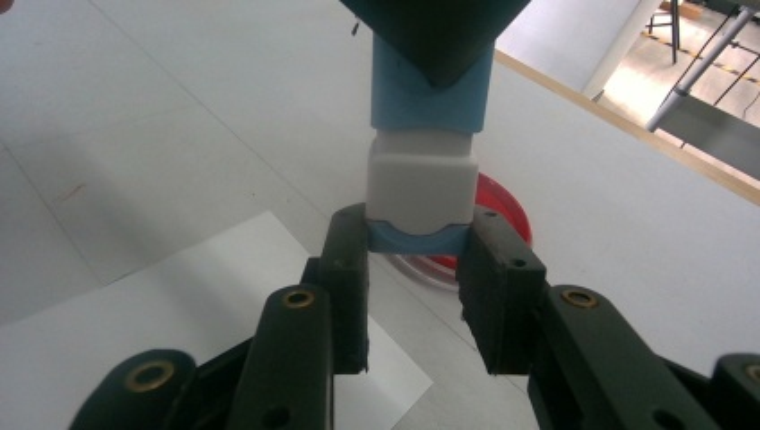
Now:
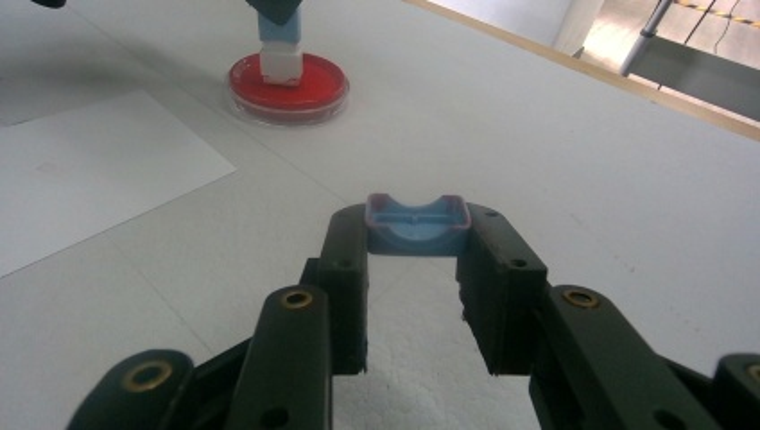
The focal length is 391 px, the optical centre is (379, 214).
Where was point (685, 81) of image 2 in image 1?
[712, 143]
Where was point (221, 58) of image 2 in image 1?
[347, 153]
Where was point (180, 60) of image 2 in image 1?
[298, 153]
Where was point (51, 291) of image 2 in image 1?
out of view
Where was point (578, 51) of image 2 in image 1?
[598, 94]
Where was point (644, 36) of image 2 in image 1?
[678, 94]
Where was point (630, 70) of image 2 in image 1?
[658, 126]
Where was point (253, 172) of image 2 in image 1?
[449, 385]
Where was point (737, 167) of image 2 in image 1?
out of view
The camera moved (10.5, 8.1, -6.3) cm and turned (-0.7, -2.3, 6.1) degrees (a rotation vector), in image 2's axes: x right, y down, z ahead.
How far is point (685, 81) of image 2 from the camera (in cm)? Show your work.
In image 1: (712, 143)
Lens distortion: small
Without the rotation = (712, 143) rotated by (0.7, 2.3, -6.1) degrees = (731, 98)
Disparity in x = 731 − 685 = 46 px
Pixels from centre = 731 − 379 = 352 px
Depth = (focal length × move right − pixels from centre × move ahead) ÷ disparity = (391 × 10.5 − 352 × (-6.3)) ÷ 46 = (4105.5 − (-2217.6)) ÷ 46 = 6323.1 ÷ 46 = 137.5 cm
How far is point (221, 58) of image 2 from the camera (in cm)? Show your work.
In image 1: (347, 153)
Lens distortion: small
Without the rotation = (347, 153) rotated by (0.7, 2.3, -6.1) degrees = (356, 151)
Disparity in x = 356 − 221 = 135 px
Pixels from centre = 356 − 379 = -23 px
Depth = (focal length × move right − pixels from centre × move ahead) ÷ disparity = (391 × 10.5 − (-23) × (-6.3)) ÷ 135 = (4105.5 − 144.9) ÷ 135 = 3960.6 ÷ 135 = 29.3 cm
